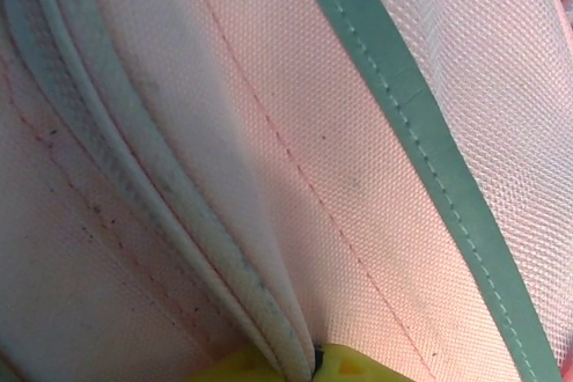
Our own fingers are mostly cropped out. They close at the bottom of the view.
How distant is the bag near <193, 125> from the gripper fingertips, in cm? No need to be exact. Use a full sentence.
Measured from the fingertips, the bag near <193, 125> is 5 centimeters away.

